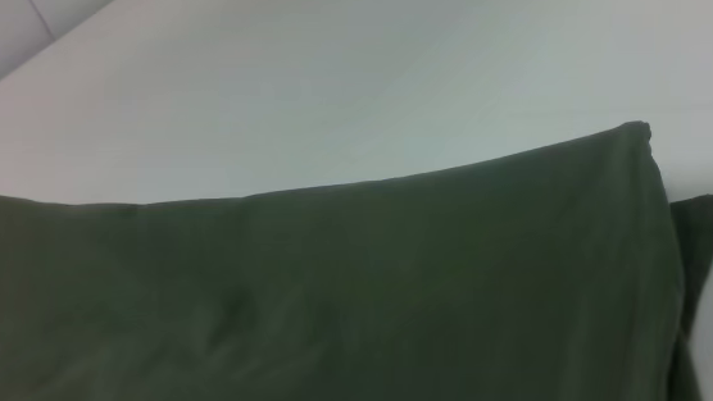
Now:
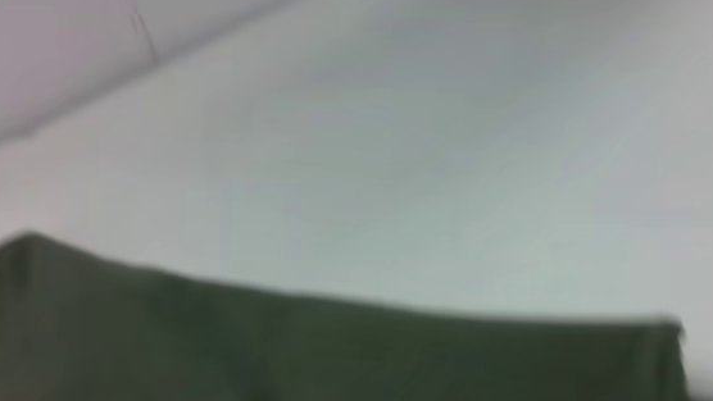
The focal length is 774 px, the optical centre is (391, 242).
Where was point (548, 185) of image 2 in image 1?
[498, 116]
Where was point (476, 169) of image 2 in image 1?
[415, 111]
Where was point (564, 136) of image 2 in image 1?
[508, 57]
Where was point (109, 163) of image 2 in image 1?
[9, 167]
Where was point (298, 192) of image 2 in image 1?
[219, 169]
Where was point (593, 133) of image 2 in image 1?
[539, 49]
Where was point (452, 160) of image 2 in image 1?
[387, 105]
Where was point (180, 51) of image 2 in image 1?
[79, 30]
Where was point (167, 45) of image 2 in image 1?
[64, 25]
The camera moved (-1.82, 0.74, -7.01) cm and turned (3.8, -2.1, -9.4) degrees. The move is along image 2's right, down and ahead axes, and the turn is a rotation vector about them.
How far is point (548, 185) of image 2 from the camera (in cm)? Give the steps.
In image 1: (498, 116)
Lens distortion: small
Corrected for the turn = (498, 116) rotated by (-3.8, 2.1, 9.4) degrees = (541, 189)
Disparity in x = 541 - 548 = -7 px, too small to triangulate
Estimated depth ≈ 54.1 cm
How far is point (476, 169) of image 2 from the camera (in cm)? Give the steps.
In image 1: (415, 111)
Lens distortion: small
Corrected for the turn = (415, 111) rotated by (-3.8, 2.1, 9.4) degrees = (460, 171)
Disparity in x = 460 - 476 = -16 px
Pixels from centre = 460 - 391 = 69 px
Depth = (focal length · move right - pixels from centre · move ahead) / disparity = (774 · (-1.82) - 69 · (-7.01)) / (-16) = (-1408.68 - (-483.69)) / (-16) = -924.99 / (-16) = 57.8 cm
